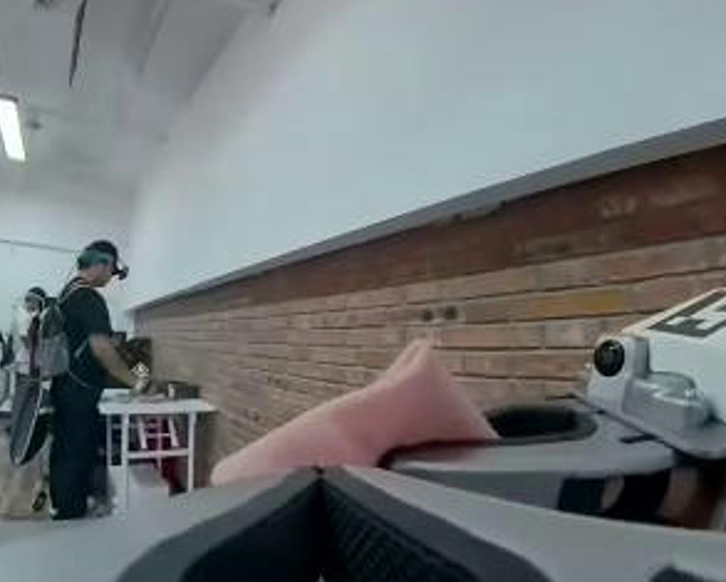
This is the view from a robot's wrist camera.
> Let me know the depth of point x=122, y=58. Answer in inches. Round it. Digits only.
88
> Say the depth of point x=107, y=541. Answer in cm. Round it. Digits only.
6
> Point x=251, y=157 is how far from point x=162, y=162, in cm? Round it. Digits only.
227
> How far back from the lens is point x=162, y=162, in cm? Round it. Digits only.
322
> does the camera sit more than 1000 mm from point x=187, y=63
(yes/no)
yes
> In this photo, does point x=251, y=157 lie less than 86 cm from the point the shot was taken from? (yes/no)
no
